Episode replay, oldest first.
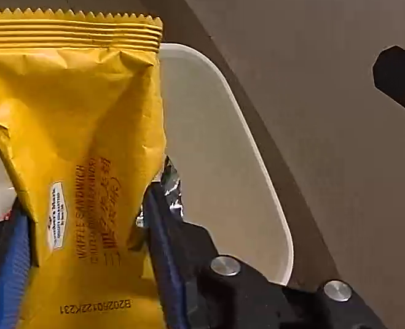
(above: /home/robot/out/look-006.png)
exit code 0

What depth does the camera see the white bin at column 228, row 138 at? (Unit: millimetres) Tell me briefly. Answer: I'd say 333 mm.
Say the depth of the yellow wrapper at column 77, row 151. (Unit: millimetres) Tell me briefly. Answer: 112 mm.
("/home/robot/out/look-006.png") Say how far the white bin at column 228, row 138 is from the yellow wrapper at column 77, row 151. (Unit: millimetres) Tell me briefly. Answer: About 230 mm apart.
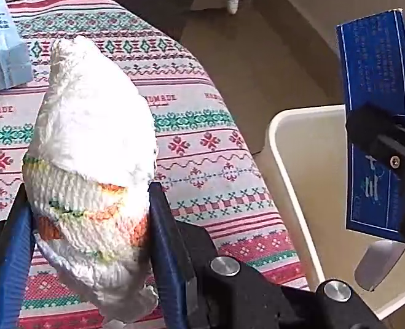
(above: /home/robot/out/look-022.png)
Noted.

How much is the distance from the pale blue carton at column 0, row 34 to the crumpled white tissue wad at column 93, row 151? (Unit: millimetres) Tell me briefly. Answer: They're about 208 mm apart.
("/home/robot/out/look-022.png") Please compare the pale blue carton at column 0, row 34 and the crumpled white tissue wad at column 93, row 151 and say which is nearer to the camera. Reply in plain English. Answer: The crumpled white tissue wad, by the look of it.
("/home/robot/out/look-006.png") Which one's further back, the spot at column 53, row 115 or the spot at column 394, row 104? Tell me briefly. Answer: Probably the spot at column 394, row 104.
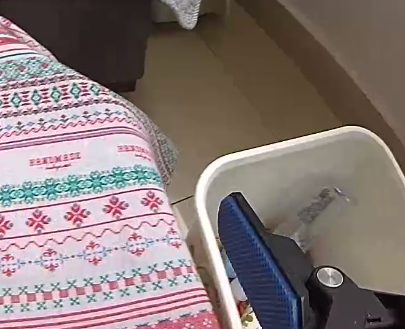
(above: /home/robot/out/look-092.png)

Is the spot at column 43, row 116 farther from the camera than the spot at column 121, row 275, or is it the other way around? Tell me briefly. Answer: The spot at column 43, row 116 sits farther back.
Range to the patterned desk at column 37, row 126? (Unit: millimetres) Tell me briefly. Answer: Depth: 290 mm.
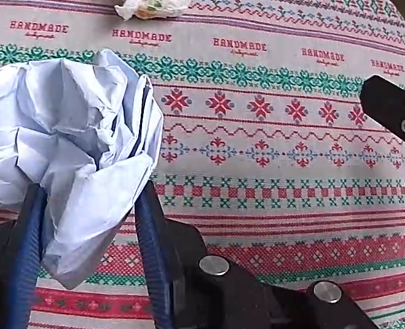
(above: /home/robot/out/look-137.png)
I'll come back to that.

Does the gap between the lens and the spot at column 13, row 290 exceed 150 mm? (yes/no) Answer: no
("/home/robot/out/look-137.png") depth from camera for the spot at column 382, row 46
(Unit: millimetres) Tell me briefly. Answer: That's 304 mm.
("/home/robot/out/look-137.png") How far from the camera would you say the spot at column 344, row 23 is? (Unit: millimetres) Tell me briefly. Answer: About 301 mm.
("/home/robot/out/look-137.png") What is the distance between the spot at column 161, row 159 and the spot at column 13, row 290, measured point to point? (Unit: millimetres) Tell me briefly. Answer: Looks like 158 mm.
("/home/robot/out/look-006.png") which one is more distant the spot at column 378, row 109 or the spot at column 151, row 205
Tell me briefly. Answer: Looks like the spot at column 378, row 109.
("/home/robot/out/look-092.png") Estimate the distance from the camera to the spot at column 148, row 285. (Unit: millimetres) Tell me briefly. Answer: Somewhere near 251 mm.
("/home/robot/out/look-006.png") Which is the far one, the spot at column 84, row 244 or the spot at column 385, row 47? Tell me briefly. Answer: Probably the spot at column 385, row 47.
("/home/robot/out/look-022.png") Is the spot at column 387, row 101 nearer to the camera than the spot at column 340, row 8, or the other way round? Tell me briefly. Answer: The spot at column 387, row 101 is the nearer one.
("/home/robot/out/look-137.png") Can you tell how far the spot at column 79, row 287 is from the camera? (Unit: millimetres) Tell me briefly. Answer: 192 mm or so.
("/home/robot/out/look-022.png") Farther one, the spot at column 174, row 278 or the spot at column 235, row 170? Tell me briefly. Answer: The spot at column 235, row 170 is more distant.
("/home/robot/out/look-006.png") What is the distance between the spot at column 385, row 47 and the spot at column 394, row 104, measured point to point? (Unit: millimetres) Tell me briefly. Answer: Looks like 79 mm.
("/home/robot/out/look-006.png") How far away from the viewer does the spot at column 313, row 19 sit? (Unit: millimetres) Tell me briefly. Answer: It's about 531 mm away.
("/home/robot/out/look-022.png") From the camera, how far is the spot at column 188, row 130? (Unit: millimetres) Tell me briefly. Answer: Its depth is about 326 mm.
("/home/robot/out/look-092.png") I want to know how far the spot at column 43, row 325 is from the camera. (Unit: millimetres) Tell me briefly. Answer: Around 218 mm.
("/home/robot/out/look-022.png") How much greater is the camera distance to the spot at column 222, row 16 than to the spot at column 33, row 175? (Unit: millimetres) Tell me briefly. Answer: Approximately 780 mm.
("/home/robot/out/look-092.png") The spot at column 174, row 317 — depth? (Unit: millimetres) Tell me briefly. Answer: Maybe 243 mm.
